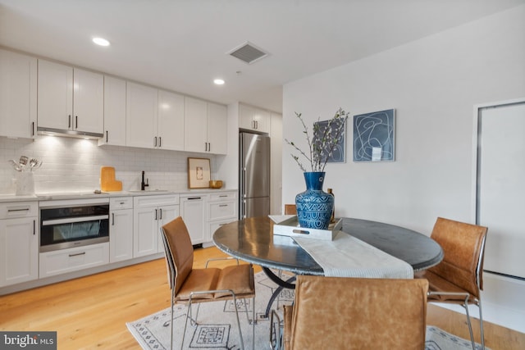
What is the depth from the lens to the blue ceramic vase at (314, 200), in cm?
141.9
